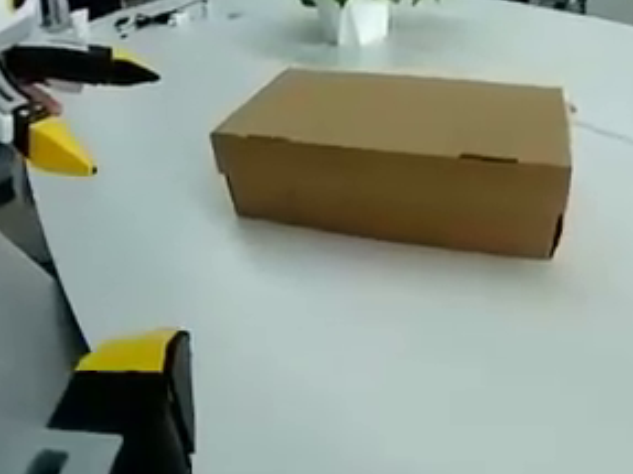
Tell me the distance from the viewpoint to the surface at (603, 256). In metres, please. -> Around 0.328 metres
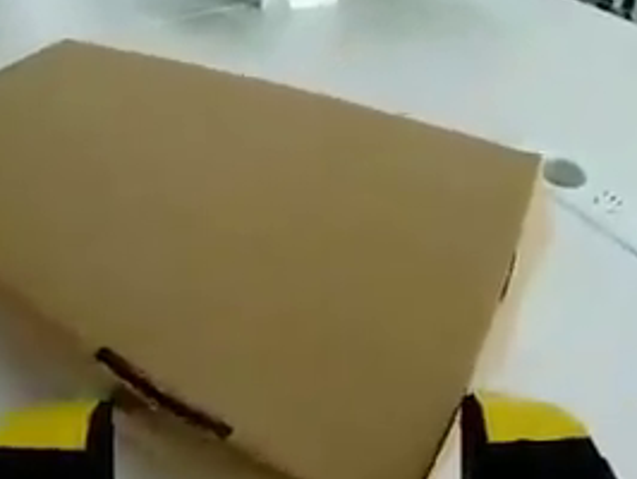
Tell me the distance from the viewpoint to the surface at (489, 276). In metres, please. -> Around 0.136 metres
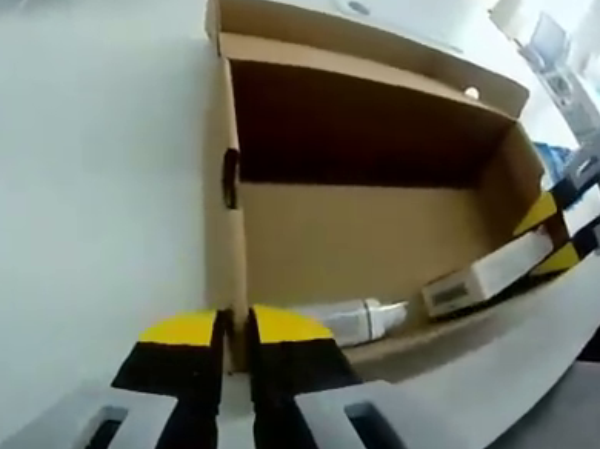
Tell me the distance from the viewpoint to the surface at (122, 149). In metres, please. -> Around 0.204 metres
